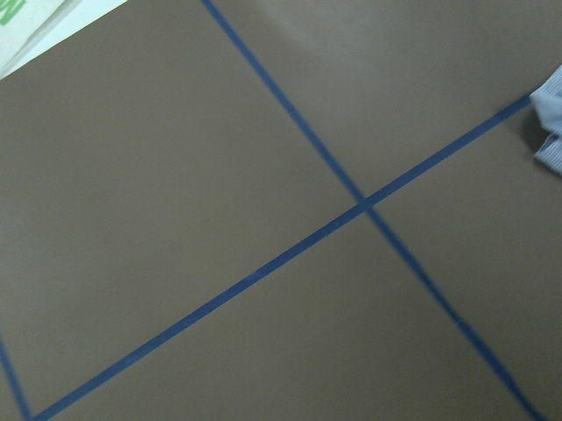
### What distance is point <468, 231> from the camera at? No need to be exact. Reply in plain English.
Point <468, 231> sits 15 inches from the camera.

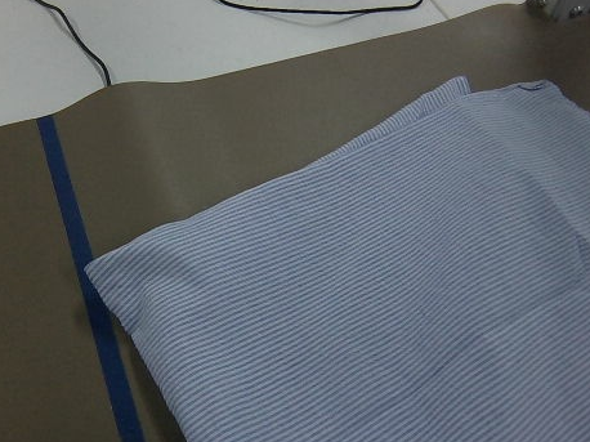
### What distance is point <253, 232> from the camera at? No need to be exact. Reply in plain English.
Point <253, 232> sits 12 inches from the camera.

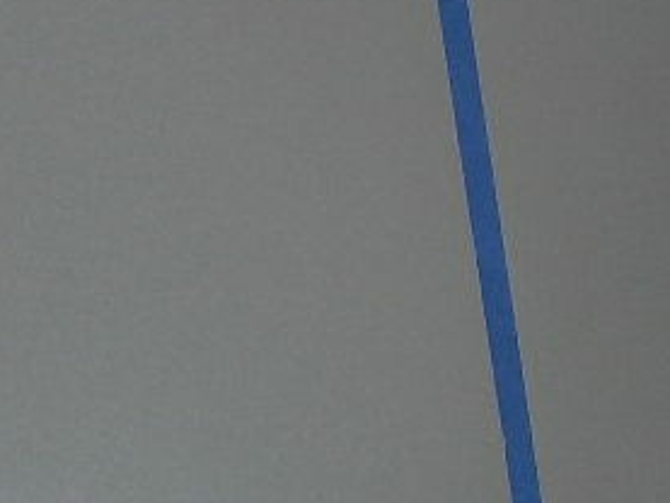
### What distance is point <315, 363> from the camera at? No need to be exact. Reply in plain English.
Point <315, 363> sits 15 inches from the camera.

